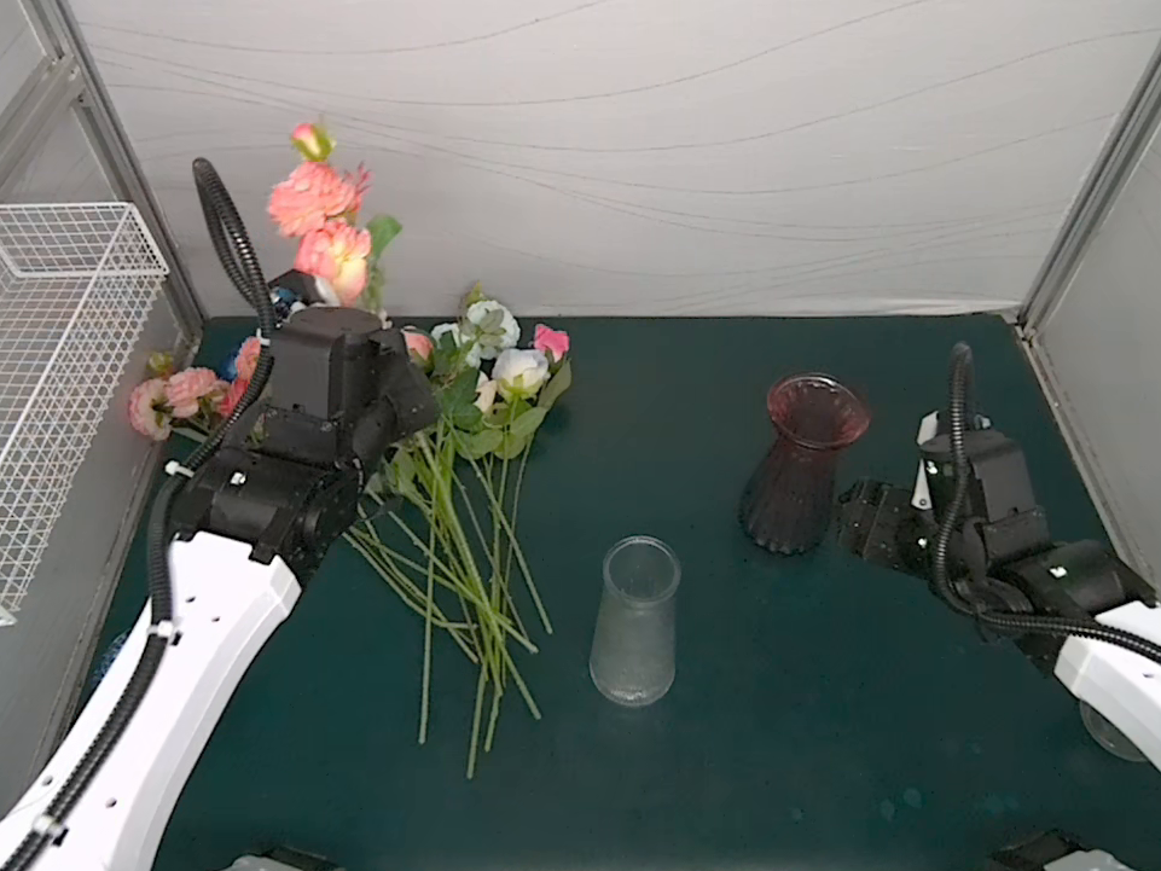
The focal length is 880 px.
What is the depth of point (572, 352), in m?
1.19
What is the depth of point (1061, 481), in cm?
108.9
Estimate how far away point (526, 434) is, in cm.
110.2
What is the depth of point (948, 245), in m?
1.19
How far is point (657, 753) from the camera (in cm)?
87.3
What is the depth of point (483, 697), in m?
0.89
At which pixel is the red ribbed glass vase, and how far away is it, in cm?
(791, 515), 95.0 cm
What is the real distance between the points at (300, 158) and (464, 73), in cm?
31.1
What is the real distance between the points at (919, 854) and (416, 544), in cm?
58.4
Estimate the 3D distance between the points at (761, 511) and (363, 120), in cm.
65.8
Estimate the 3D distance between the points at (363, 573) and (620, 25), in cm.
66.0
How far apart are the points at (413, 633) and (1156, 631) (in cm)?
66.0
